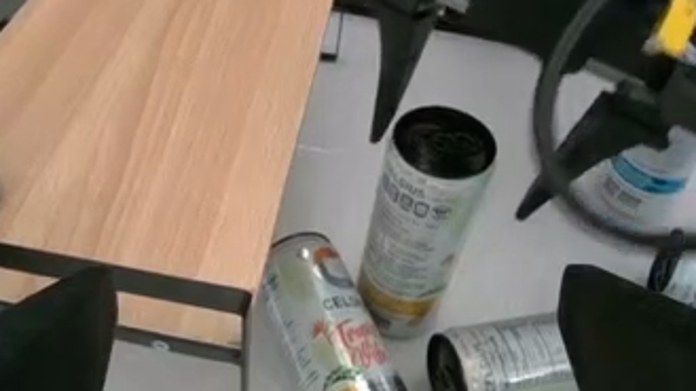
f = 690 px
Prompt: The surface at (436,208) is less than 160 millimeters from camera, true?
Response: No

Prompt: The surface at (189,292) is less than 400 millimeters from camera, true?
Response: Yes

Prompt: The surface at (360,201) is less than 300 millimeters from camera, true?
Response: No

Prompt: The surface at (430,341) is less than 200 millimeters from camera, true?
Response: No

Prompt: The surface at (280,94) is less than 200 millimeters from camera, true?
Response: No

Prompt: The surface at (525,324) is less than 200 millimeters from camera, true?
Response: No

